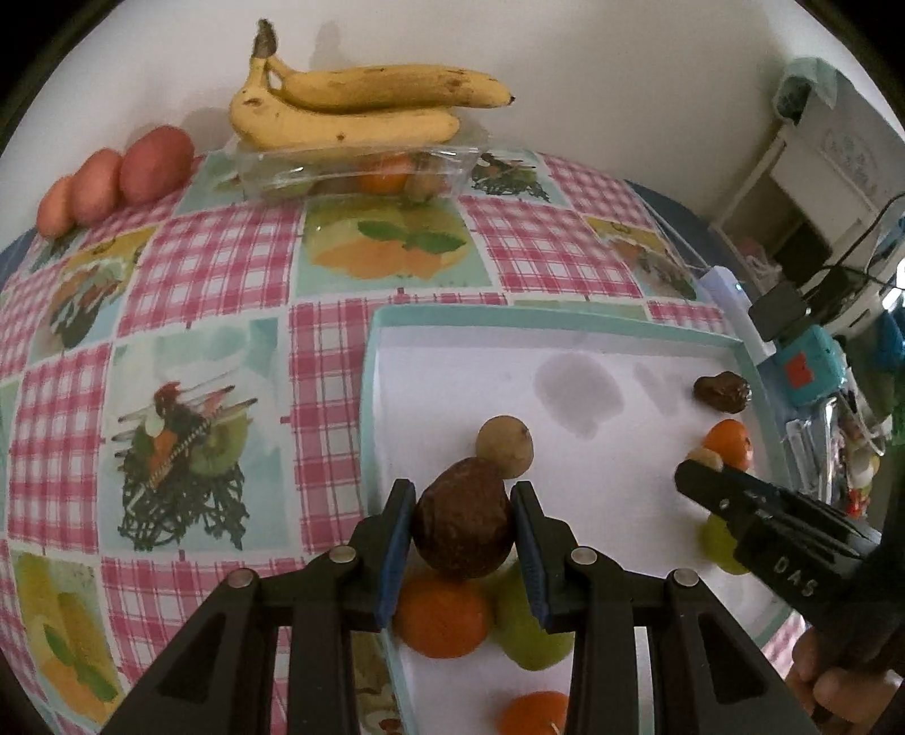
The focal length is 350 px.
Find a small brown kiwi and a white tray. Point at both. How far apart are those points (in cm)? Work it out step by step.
Small brown kiwi: at (505, 445), depth ≈ 13.7 cm
White tray: at (453, 396), depth ≈ 16.4 cm
Gap across the image ≈ 2.9 cm
Depth gap = 16.4 − 13.7 = 2.7 cm
Straight-line distance = √(gap across the image² + depth gap²) = √(2.9² + 2.7²) = 4.0 cm
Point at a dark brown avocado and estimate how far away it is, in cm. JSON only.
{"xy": [461, 523], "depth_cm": 9.9}
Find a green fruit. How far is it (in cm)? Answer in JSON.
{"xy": [529, 634], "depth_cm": 10.0}
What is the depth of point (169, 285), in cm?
15.1
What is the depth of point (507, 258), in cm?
21.4
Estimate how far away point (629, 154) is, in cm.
34.3
